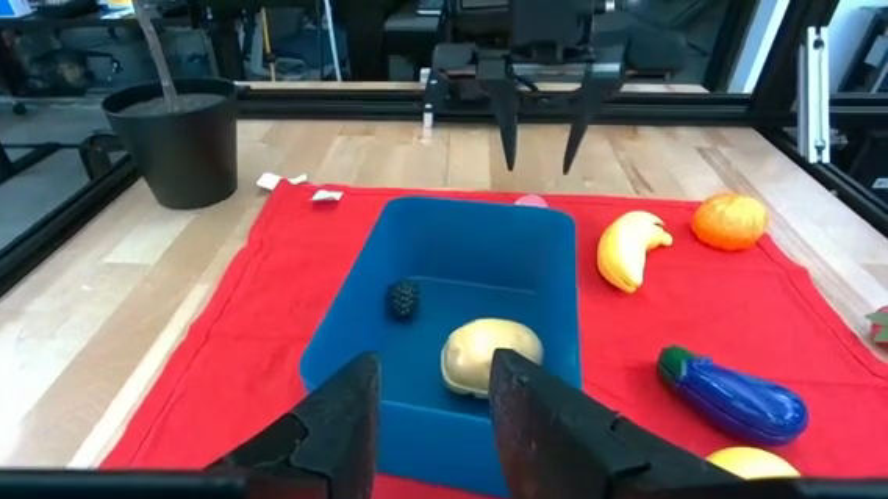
How far from the tips of my gripper is the small dark berry seen at (404, 297) (inches)? 9.3 inches.
Project the fingertip-to-tan potato seen at (476, 346) vector onto the approach axis: how long is it (inches)? 6.3 inches.
side-to-side offset of the tan potato seen at (476, 346) from fingertips
Measure in inches. Right: 1.4 inches.
